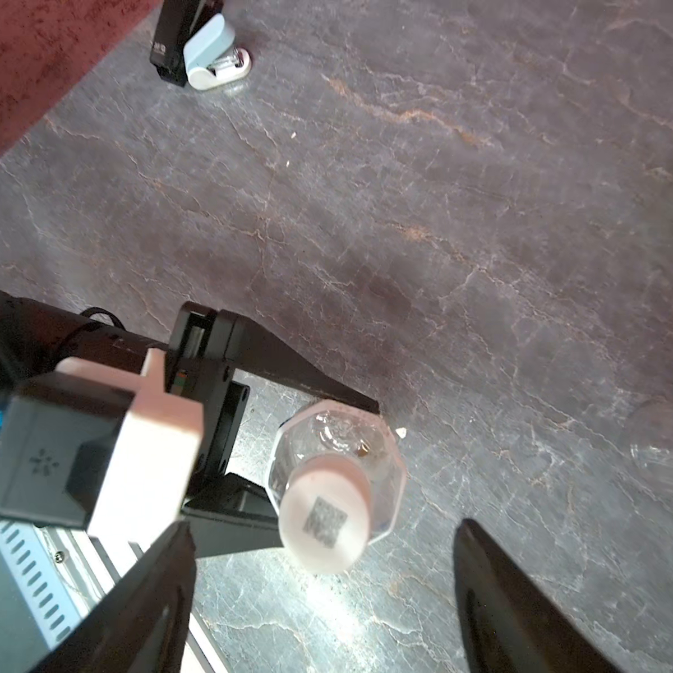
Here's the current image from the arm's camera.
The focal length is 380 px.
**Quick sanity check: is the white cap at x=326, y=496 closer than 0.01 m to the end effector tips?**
No.

